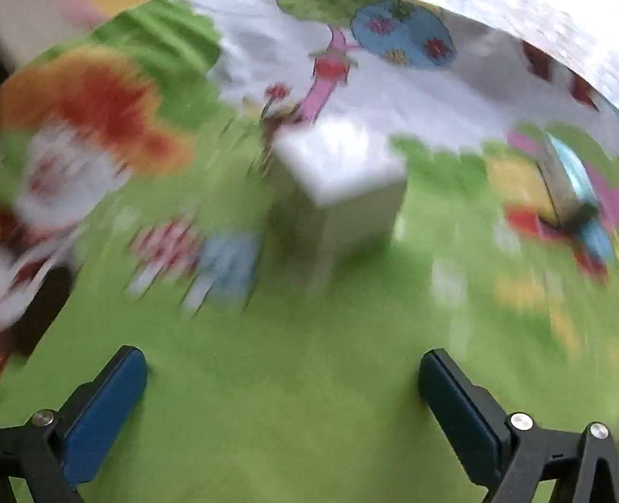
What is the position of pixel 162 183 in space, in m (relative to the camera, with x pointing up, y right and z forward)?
(0.037, -0.077, 0.159)

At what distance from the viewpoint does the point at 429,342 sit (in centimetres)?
12.0

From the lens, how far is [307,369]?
11.1 cm

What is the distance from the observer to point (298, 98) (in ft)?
0.698

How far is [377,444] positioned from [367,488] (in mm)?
16

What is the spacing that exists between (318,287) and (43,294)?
12.9 cm

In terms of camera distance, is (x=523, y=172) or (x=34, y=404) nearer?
(x=34, y=404)

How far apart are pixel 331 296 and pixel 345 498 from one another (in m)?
0.077

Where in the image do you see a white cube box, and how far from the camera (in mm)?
[342,190], 109 mm

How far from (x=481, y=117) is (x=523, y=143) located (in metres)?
0.042

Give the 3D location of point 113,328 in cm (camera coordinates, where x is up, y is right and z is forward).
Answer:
(-3.1, -7.8, 11.2)

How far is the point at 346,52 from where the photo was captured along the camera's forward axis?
0.239 meters

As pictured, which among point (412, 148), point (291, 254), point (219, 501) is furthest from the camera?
point (412, 148)

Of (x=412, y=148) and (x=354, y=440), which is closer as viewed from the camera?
(x=354, y=440)

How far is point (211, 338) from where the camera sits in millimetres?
115

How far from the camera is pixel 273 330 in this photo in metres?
0.119

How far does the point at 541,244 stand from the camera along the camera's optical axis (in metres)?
0.156

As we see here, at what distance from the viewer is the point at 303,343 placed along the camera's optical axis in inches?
4.62
